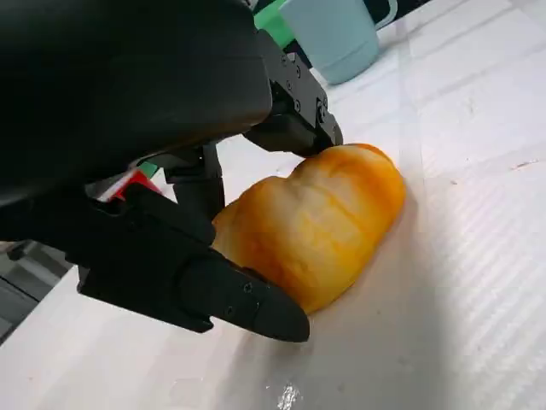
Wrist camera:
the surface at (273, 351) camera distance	14.2 centimeters
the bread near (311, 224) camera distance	13.0 centimeters
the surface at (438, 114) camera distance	19.9 centimeters
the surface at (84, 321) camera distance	31.7 centimeters
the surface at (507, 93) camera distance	17.4 centimeters
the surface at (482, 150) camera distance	15.3 centimeters
